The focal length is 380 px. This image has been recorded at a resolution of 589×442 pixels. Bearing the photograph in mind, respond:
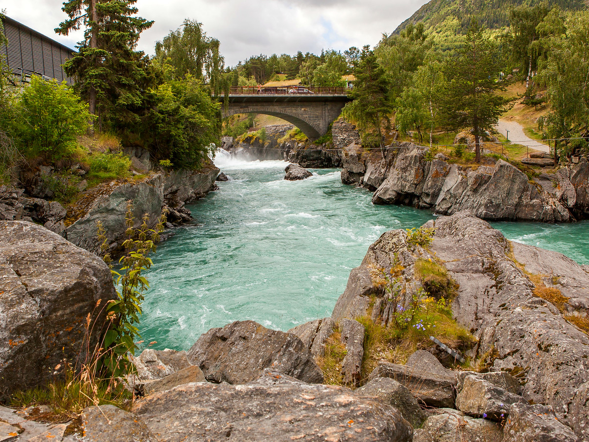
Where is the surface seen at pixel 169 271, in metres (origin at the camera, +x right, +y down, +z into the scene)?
(-4.98, 2.01, 14.48)

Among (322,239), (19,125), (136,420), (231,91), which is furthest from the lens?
(231,91)

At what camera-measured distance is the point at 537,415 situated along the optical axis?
338cm

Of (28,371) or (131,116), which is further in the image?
(131,116)

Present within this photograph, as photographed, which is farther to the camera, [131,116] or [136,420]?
[131,116]

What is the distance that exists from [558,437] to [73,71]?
2475 centimetres

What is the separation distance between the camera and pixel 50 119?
1447 cm

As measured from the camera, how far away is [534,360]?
16.4ft

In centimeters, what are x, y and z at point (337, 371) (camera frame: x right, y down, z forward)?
(65, 230, 582)

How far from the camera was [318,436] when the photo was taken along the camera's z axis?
107 inches

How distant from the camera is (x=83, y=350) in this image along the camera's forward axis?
3306mm

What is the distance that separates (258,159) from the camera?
6737 cm

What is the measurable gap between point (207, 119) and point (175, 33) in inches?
475

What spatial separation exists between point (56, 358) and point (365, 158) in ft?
124

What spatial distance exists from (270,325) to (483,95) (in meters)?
23.9

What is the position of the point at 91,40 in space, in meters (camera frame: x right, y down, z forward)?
(-11.71, -10.40, 20.72)

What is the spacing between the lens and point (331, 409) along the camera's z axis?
307cm

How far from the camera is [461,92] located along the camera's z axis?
27131 mm

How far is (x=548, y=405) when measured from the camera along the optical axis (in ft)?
14.3

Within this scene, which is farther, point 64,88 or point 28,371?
point 64,88

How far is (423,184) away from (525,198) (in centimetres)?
640

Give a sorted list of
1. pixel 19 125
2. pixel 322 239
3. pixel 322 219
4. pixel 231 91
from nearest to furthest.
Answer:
pixel 19 125, pixel 322 239, pixel 322 219, pixel 231 91

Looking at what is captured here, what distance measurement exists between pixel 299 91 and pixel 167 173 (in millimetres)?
32825
